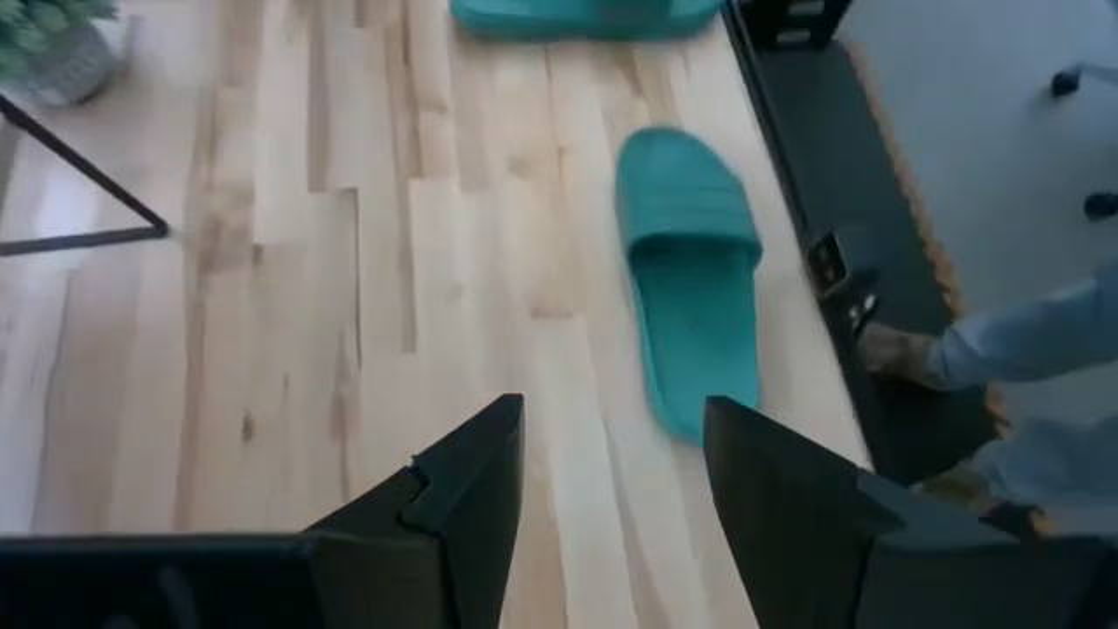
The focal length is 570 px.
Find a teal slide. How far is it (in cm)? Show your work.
Pixel: (689, 235)
Endpoints: (635, 292), (754, 272)
Apparent size = √((754 - 635)² + (292 - 272)²) = 121 px
Real size ≈ 9.3 cm
Depth = focal length · real size / apparent size = 570 · 9.3 / 121 = 43.8 cm
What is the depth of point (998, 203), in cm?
147.7
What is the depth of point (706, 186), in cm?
42.9
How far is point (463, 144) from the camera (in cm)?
50.4
